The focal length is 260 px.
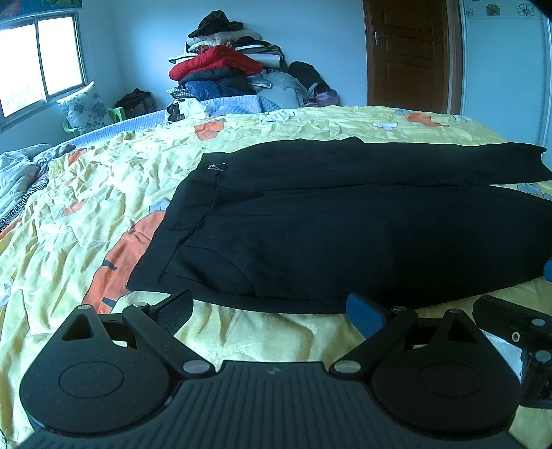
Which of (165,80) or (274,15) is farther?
(165,80)

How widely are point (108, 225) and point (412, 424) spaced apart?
1.278 ft

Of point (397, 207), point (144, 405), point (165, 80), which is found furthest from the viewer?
point (165, 80)

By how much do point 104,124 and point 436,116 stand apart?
7.714 feet

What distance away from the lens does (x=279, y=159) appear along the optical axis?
1.265ft

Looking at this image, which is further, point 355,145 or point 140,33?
point 140,33

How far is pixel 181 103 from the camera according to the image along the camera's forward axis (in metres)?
0.877

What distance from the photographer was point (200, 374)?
0.057m

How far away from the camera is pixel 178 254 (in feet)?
0.787

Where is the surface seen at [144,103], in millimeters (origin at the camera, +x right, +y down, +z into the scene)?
(-1386, -1371, 2254)

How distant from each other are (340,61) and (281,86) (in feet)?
2.476

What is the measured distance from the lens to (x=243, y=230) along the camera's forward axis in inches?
10.14

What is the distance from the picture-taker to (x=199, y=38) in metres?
1.604

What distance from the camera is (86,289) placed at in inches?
8.65

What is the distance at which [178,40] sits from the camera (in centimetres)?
193.5

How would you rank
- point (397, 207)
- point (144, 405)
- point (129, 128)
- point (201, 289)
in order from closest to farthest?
point (144, 405)
point (201, 289)
point (397, 207)
point (129, 128)

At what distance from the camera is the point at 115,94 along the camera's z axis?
2114 millimetres

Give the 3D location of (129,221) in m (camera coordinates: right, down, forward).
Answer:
(-0.200, -0.014, 0.316)

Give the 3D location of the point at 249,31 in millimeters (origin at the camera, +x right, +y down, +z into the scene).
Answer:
(-220, -1791, 1778)

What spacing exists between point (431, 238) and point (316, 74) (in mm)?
2294

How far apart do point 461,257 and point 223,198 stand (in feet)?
0.923

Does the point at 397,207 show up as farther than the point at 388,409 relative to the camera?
Yes

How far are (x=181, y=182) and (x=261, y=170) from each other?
12.1 centimetres
